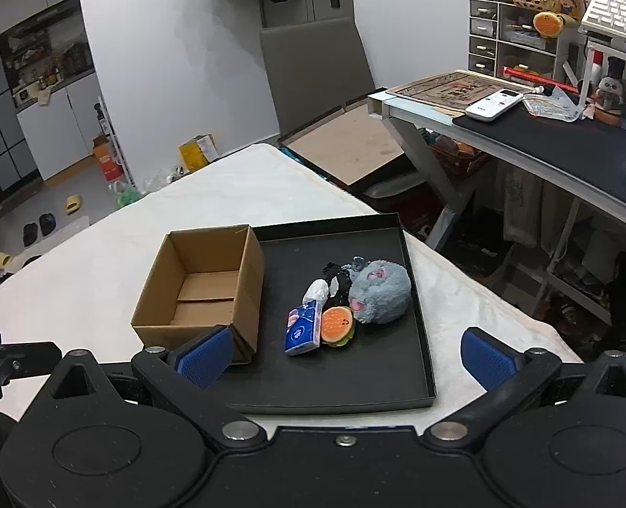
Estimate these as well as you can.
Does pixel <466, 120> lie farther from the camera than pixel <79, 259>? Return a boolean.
false
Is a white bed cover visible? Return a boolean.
true
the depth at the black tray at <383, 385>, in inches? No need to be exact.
16in
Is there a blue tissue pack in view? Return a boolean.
true
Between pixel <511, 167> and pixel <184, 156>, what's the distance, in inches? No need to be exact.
58in
